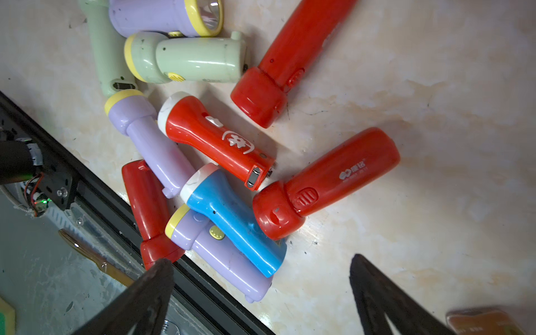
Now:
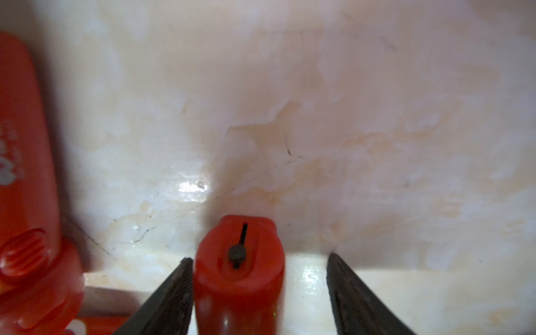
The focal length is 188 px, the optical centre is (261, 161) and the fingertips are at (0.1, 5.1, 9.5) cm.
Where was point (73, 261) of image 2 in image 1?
[275, 110]
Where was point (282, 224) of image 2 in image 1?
[399, 143]
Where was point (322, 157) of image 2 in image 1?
[444, 115]
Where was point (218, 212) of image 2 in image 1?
[369, 119]
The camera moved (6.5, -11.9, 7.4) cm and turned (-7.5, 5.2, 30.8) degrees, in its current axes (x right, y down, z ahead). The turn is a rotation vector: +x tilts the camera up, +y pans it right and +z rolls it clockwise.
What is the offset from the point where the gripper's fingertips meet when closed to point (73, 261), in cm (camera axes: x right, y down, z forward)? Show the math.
Match in image 1: (275, 110)
Lens distortion: small
Without the rotation = (275, 110) rotated by (7.5, -5.2, -30.8) degrees = (223, 88)
Shift in y = 88 - 261 = -173 px
Pixels from centre = 88 - 161 = -73 px
Depth = (focal length × move down - pixels from centre × move ahead) / shift = (188 × (-11.9) - (-73) × 7.4) / (-173) = (-2237.2 - (-540.2)) / (-173) = -1697 / (-173) = 9.8 cm
Right of the camera ≈ -9.8 cm
Down from the camera ≈ 4.9 cm
Offset = (right, down, depth) - fingertips = (-9.8, 4.9, 9.8) - (0.1, 5.1, 9.5) = (-9.9, -0.2, 0.3) cm
Between the fingers? no
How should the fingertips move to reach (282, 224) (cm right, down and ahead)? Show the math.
Match in image 1: (399, 143)
Lens distortion: small
Without the rotation = (399, 143) rotated by (7.5, -5.2, -30.8) degrees = (346, 57)
Shift in y = 57 - 224 = -167 px
Pixels from centre = 57 - 161 = -104 px
Depth = (focal length × move down - pixels from centre × move ahead) / shift = (188 × (-11.9) - (-104) × 7.4) / (-167) = (-2237.2 - (-769.6)) / (-167) = -1467.6 / (-167) = 8.8 cm
Right of the camera ≈ 1.0 cm
Down from the camera ≈ 2.7 cm
Offset = (right, down, depth) - fingertips = (1.0, 2.7, 8.8) - (0.1, 5.1, 9.5) = (0.9, -2.4, -0.7) cm
Between the fingers? no
